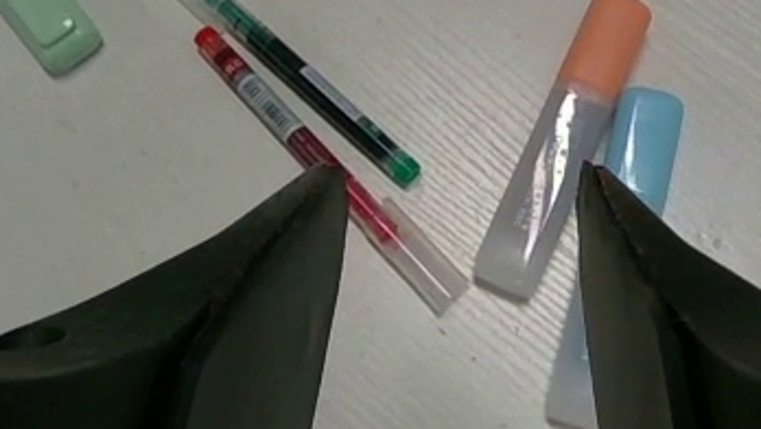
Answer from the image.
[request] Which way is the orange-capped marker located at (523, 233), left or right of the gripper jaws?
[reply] Easy: right.
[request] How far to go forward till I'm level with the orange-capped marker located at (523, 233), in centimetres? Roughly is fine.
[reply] Approximately 7 centimetres.
